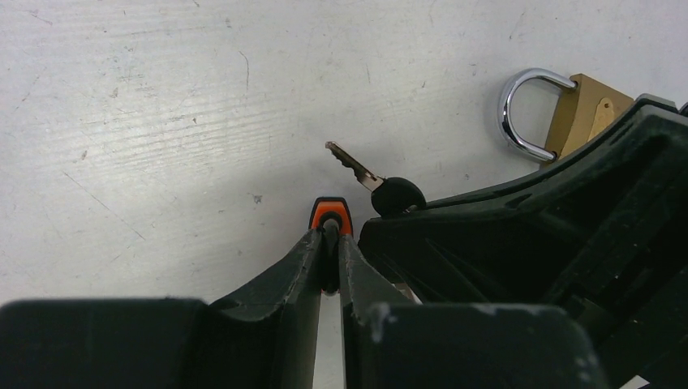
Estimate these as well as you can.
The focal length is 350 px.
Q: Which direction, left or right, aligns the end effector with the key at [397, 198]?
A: My answer: right.
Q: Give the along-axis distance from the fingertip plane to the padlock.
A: Around 113 mm forward.
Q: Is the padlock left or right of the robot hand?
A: I'm going with right.
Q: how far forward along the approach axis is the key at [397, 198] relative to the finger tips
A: Approx. 21 mm.
